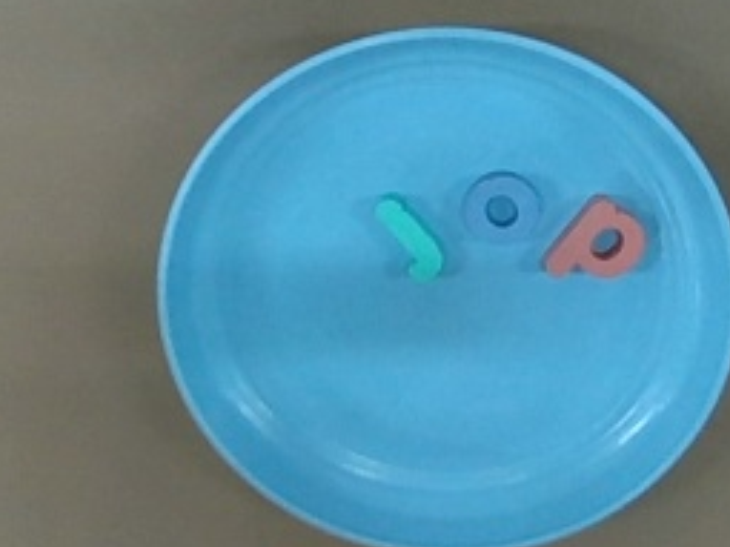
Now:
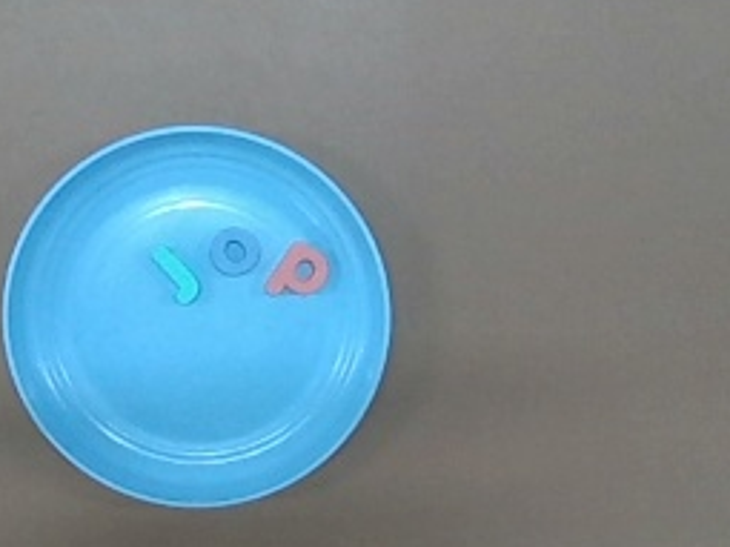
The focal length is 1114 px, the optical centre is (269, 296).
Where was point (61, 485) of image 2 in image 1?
[243, 496]
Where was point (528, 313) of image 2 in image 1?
out of view
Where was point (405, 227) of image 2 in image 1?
out of view
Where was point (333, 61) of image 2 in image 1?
out of view
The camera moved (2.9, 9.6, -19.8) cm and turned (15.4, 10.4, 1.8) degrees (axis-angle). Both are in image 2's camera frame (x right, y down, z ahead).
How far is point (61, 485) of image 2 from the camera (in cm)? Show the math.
Same point in image 1: (243, 496)
Lens distortion: small
Without the rotation = (243, 496) rotated by (-15.4, -10.4, -1.8) degrees = (36, 843)
Parallax in y = 843 - 485 = 358 px
Pixels from centre = 843 - 296 = 547 px
Depth = (focal length · move down - pixels from centre · move ahead) / parallax = (1114 · 9.6 - 547 · (-19.8)) / 358 = (10694.4 - (-10830.6)) / 358 = 21525 / 358 = 60.1 cm
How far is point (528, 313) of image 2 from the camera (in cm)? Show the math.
Same point in image 1: out of view, so can't triangulate
Depth ≈ 59.8 cm
